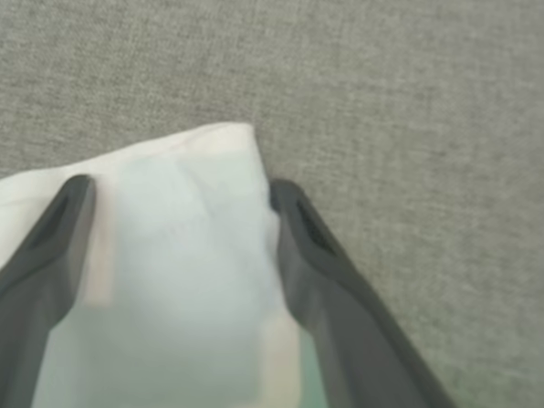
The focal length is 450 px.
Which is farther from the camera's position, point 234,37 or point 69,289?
point 234,37

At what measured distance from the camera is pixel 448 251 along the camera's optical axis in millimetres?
103

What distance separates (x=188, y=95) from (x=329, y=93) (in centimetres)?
3.3

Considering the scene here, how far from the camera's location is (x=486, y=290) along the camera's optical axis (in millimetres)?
103

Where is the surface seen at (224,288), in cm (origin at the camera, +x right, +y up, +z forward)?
(-1.0, -1.8, 9.6)

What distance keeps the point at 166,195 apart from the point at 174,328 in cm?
2.8

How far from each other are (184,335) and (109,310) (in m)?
0.017

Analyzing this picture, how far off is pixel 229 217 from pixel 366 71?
1.89 inches

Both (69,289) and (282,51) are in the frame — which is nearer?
(69,289)

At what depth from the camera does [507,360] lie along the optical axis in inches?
3.98

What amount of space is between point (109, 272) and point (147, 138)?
3.1cm

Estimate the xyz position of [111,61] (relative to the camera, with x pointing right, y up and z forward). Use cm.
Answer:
(-3.9, 3.5, 10.2)

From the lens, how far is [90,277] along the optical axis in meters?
0.093

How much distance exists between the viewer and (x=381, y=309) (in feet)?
0.259

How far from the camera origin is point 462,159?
4.25 inches

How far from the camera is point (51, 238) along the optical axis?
0.080 metres

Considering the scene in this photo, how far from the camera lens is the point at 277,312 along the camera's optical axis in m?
0.096

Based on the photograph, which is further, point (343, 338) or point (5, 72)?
point (5, 72)

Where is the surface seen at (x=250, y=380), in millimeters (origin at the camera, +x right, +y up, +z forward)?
(-5, -35, 94)

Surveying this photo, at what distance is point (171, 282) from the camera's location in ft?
0.311
